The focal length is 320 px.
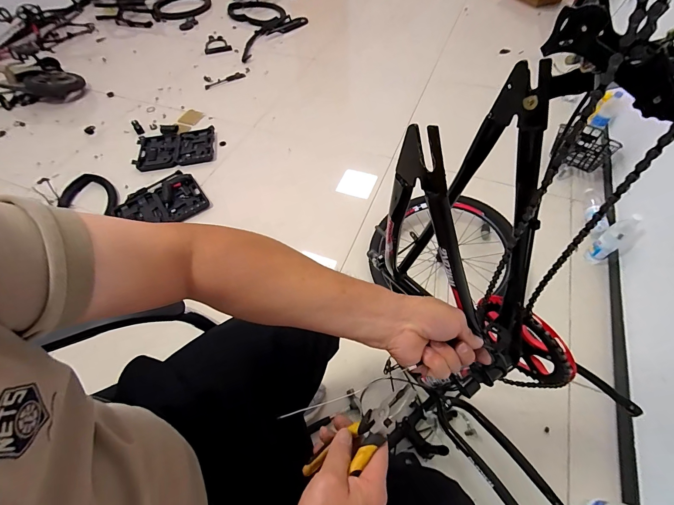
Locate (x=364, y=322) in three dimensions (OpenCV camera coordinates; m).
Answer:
(0.029, 0.076, 0.348)

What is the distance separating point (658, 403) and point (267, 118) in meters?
1.910

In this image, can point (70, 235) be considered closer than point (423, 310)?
Yes

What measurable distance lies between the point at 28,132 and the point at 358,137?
1920mm

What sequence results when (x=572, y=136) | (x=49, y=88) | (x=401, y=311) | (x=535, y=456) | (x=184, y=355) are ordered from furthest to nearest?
(x=49, y=88) → (x=535, y=456) → (x=184, y=355) → (x=401, y=311) → (x=572, y=136)

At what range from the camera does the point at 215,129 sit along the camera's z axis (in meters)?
1.700

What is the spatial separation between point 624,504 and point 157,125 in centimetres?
225.2

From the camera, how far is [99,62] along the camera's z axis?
2.138 metres

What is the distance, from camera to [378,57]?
236.6 cm

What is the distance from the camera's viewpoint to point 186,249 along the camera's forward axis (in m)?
0.298

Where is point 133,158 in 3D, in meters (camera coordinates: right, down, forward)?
(-0.987, -0.458, 1.551)

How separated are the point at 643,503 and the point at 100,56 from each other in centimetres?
326.4

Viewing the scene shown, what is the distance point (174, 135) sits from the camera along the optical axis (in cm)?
164.3

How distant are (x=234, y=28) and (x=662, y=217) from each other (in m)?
2.690

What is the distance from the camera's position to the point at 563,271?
1.178m

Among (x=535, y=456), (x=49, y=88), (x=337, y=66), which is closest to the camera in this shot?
(x=535, y=456)

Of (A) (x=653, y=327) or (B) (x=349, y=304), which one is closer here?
(B) (x=349, y=304)

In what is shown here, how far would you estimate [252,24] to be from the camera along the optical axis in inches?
93.81

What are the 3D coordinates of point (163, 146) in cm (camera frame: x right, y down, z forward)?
(-86.3, -52.5, 158.8)

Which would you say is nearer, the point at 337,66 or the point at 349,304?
the point at 349,304

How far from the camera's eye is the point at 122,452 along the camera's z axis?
11.02 inches

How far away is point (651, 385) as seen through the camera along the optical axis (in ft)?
2.617

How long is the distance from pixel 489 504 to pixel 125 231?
1.013 meters
